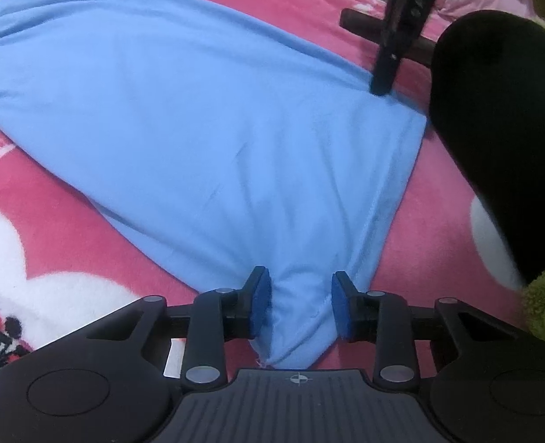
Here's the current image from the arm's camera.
The blue garment located at (193, 124) lies at roughly 0.184 metres from the camera.
The depth of the spot at pixel (100, 301) is 0.126 metres.
From the spot at pixel (152, 21) to the blue garment located at (193, 124) it is 0.143 metres.
The pink floral blanket located at (57, 194) appears at a camera distance of 0.151 metres.
The distance between the lens and the spot at pixel (378, 5) is 0.366 metres.
The z-distance from the camera to the spot at pixel (359, 75) is 0.235 metres.
In terms of distance to the camera, between the spot at pixel (357, 92) and the spot at pixel (160, 216) the larger belongs to the spot at pixel (357, 92).
